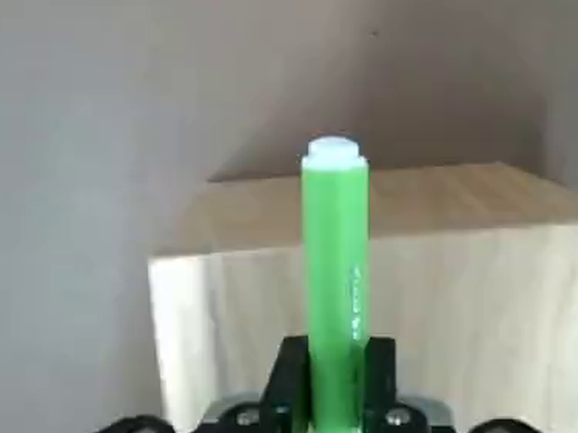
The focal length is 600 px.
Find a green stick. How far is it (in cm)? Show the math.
Pixel: (336, 258)
Edge pixels: (307, 335), (366, 335)
Size in the image = 366 - 307 = 59 px
Actual size ≈ 1.4 cm
Depth = focal length · actual size / size in the image = 600 · 1.4 / 59 = 14.2 cm
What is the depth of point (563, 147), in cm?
52.3
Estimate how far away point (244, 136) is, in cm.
48.7
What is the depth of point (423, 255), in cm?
31.6
